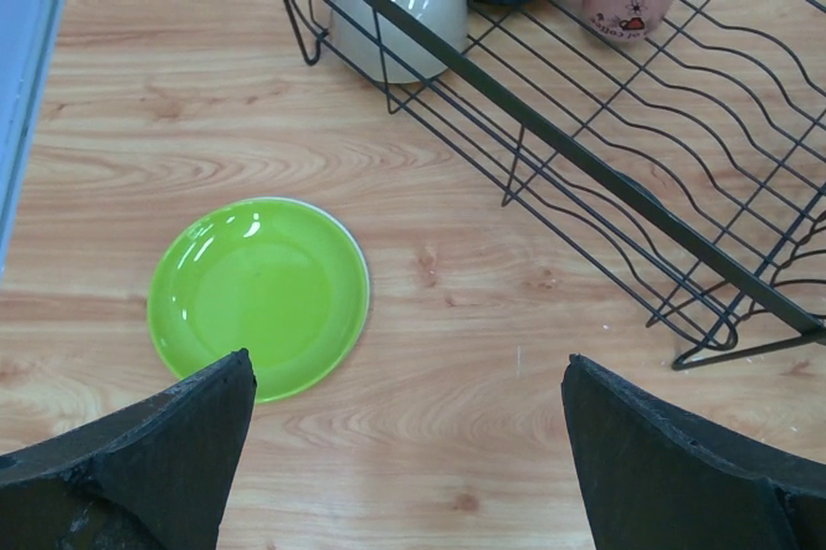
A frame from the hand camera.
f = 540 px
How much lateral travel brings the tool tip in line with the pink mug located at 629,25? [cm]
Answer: 17.5 centimeters right.
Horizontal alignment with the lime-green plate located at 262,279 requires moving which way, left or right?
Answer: Left.
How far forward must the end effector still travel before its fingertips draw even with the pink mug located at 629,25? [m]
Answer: 0.366 meters.
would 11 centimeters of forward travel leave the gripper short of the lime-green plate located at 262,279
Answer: Yes.
